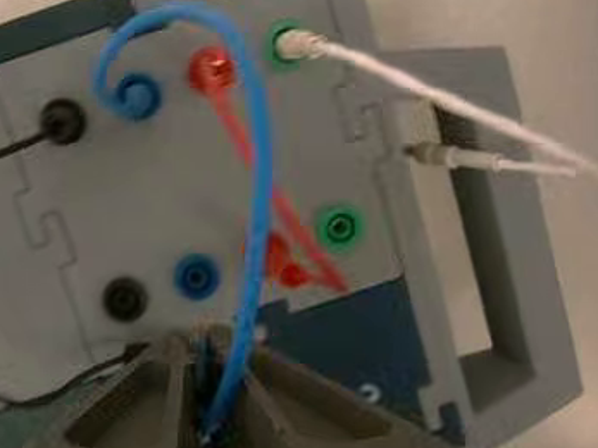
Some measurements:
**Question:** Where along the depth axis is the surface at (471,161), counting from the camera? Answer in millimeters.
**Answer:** Around 240 millimeters.

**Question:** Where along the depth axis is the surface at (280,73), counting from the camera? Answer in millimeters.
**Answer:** Around 222 millimeters.

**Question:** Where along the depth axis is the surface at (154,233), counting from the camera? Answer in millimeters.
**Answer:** Around 221 millimeters.

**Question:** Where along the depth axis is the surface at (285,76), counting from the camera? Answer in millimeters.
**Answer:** Around 223 millimeters.

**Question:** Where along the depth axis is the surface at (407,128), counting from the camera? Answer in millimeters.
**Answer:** Around 261 millimeters.

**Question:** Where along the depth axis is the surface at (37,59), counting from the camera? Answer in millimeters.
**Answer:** Around 204 millimeters.

